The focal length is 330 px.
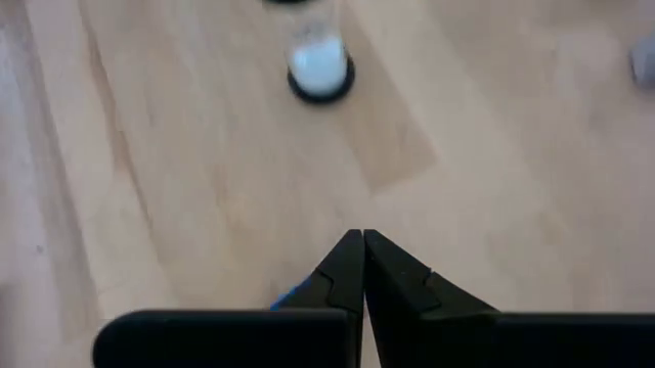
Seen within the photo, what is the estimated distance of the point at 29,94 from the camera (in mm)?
251

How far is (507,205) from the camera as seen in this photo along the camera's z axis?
0.193 m

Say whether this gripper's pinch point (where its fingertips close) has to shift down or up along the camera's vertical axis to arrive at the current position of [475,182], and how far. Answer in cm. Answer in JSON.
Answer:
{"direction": "up", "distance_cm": 2.1}

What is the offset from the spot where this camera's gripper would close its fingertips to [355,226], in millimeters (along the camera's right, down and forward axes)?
(6, 5, 90)

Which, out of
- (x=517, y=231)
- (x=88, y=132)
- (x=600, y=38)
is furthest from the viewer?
(x=88, y=132)

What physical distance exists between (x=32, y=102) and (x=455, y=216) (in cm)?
31.4

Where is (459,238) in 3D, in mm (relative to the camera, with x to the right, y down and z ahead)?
(75, 30, 191)

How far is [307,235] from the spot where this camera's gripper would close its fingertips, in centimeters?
9.6

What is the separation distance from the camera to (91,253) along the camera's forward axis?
214mm

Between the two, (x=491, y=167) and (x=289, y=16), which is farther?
(x=289, y=16)

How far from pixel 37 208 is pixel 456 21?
1.035 feet

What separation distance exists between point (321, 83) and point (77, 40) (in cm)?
20.7

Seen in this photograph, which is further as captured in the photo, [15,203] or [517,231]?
[15,203]

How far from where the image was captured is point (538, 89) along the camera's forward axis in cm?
20.8

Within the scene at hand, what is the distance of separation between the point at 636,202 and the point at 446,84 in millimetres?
126

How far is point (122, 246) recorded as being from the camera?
212mm

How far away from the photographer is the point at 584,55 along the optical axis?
0.210 m

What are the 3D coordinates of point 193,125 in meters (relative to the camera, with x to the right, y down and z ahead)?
(-0.093, -0.043, 0.229)

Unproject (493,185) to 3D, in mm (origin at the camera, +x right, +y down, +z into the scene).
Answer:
(98, -1, 197)

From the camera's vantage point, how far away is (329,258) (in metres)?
0.082

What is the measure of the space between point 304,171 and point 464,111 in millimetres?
108

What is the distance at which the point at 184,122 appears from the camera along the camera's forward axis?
23.0 centimetres

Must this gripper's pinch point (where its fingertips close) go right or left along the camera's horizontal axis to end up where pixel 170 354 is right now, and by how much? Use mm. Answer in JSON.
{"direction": "left", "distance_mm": 28}

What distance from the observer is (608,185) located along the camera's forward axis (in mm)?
189

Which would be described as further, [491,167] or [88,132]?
[88,132]

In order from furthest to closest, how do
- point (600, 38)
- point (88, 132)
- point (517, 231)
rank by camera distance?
point (88, 132) → point (600, 38) → point (517, 231)

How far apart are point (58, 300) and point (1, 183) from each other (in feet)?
0.327
